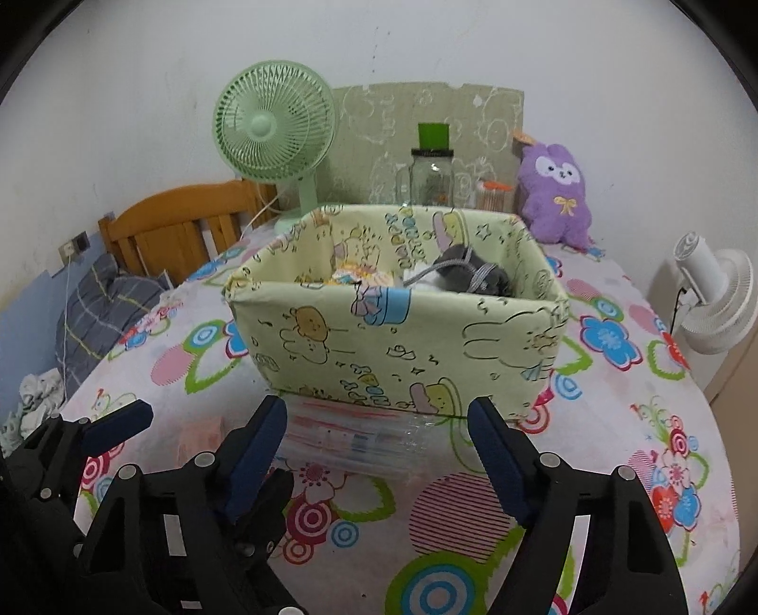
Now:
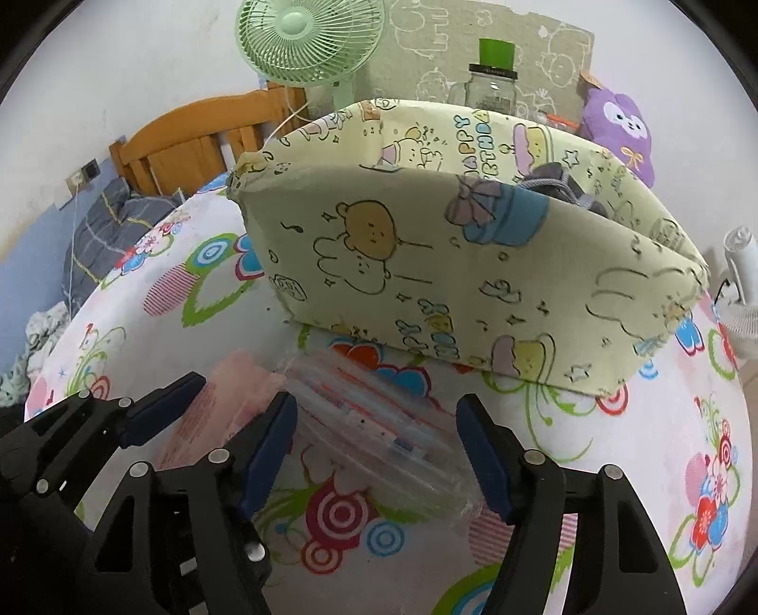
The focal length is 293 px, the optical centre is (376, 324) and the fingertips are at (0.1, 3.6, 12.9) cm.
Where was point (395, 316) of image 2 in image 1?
[338, 378]
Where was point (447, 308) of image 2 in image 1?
[369, 368]
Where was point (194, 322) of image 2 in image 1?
[195, 390]
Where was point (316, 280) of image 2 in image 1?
[284, 357]
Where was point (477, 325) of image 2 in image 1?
[393, 377]
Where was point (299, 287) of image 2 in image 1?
[273, 362]
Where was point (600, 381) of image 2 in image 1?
[508, 407]
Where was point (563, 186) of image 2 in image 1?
[463, 263]
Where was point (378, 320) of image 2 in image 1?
[328, 381]
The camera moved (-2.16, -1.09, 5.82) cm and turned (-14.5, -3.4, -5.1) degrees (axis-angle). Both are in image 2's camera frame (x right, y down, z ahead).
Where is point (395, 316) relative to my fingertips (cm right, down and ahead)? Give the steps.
Match in image 1: (338, 378)
Lens distortion: small
Without the rotation = (338, 378) rotated by (14.5, 3.4, 5.1) degrees = (355, 300)
Parallax in x = 355 - 395 = -40 px
Pixels from centre = 355 - 376 = -21 px
Depth = (focal length * move right - pixels from centre * move ahead) / parallax = (293 * (-2.16) - (-21) * 5.82) / (-40) = (-632.88 - (-122.22)) / (-40) = -510.66 / (-40) = 12.8 cm
Right of the camera = (x - centre x) * depth / focal length = (395 - 376) * 12.8 / 293 = 0.8 cm
Down from the camera = (y - centre y) * depth / focal length = (316 - 324) * 12.8 / 293 = -0.3 cm
From the fingertips = (right, down, depth) - fingertips = (0.8, -0.3, 12.8) - (0.1, 3.6, 12.9) = (0.7, -3.9, -0.1) cm
Is that point where the fingertips would close? no
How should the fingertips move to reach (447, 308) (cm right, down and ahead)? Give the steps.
Match in image 1: (369, 368)
Lens distortion: small
Without the rotation = (369, 368) rotated by (14.5, 3.4, 5.1) degrees = (386, 293)
Parallax in x = 386 - 447 = -61 px
Pixels from centre = 386 - 376 = 10 px
Depth = (focal length * move right - pixels from centre * move ahead) / parallax = (293 * (-2.16) - 10 * 5.82) / (-61) = (-632.88 - 58.2) / (-61) = -691.08 / (-61) = 11.3 cm
Right of the camera = (x - centre x) * depth / focal length = (447 - 376) * 11.3 / 293 = 2.7 cm
Down from the camera = (y - centre y) * depth / focal length = (308 - 324) * 11.3 / 293 = -0.6 cm
From the fingertips = (right, down, depth) - fingertips = (2.7, -0.6, 11.3) - (0.1, 3.6, 12.9) = (2.6, -4.2, -1.6) cm
Is that point where the fingertips would close? no
